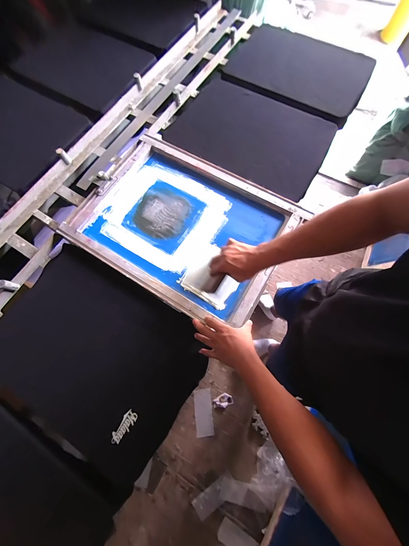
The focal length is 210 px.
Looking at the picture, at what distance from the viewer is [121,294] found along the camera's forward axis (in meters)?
0.64

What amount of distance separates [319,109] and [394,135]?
914 millimetres

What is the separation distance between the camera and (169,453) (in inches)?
46.26

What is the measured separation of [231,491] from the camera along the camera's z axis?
1122 mm

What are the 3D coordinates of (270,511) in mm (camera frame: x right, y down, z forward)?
(336, 1219, 1059)

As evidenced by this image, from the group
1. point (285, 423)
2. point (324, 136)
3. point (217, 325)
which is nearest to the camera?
point (285, 423)

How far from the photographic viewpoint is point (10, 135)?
0.84 meters

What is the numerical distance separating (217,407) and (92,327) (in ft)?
3.21

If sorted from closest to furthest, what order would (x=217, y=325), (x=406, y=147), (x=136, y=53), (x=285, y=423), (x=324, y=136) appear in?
(x=285, y=423)
(x=217, y=325)
(x=324, y=136)
(x=136, y=53)
(x=406, y=147)

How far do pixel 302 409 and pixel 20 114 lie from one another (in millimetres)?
1347

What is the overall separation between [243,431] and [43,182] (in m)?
1.55

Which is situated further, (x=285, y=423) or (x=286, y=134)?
(x=286, y=134)

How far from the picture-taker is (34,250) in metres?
0.71

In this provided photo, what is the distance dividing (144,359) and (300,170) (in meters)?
0.82

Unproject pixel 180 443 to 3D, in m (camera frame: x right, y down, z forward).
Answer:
(-0.140, 0.982, 1.193)

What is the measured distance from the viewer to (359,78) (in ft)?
2.83

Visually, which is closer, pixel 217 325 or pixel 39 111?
pixel 217 325

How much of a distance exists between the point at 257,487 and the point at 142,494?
621 millimetres

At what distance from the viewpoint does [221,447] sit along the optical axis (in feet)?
3.88

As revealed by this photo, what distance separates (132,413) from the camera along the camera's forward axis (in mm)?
532

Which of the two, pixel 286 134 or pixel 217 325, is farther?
pixel 286 134

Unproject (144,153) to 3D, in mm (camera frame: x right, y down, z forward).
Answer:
(-218, -432, 746)

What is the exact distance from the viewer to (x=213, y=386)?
126.3cm
